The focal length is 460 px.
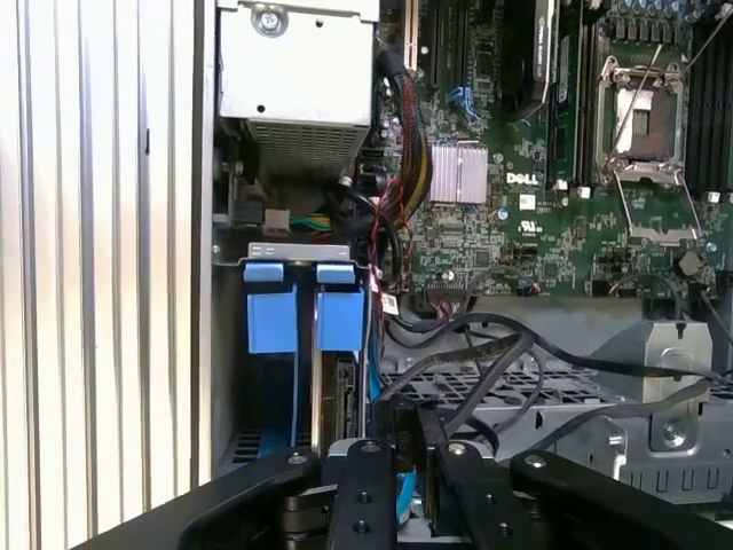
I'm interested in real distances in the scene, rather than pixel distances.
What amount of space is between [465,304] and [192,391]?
0.218m

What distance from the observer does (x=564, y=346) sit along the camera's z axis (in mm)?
383

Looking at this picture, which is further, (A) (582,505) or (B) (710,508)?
(B) (710,508)

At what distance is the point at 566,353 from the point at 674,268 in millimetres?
128

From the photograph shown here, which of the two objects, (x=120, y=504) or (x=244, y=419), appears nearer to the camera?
(x=244, y=419)

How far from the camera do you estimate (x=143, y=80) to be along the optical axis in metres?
0.327

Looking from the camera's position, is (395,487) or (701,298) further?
(701,298)

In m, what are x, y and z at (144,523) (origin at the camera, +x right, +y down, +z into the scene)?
(-0.039, 0.043, 0.079)

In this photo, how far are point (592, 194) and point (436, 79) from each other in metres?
0.148

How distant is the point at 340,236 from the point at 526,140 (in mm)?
178

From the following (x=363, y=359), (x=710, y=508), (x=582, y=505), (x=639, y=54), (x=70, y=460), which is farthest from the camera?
(x=639, y=54)

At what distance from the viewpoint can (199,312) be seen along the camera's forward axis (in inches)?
7.20

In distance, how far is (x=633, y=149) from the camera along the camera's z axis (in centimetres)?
36.6

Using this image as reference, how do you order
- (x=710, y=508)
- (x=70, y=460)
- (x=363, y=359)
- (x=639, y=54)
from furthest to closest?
(x=639, y=54), (x=70, y=460), (x=710, y=508), (x=363, y=359)

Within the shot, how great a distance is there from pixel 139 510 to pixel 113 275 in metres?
0.177

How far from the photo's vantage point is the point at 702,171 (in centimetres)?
37.3

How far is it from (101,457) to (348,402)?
23.4 cm

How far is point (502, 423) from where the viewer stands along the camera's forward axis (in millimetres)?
279

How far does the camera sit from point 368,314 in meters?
0.217

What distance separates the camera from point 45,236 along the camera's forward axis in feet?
1.047

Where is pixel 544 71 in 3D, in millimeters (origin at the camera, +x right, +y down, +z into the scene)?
(112, -131, 281)

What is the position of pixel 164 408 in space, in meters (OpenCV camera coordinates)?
(-0.151, 0.095, 0.338)

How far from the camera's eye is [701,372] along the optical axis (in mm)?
280
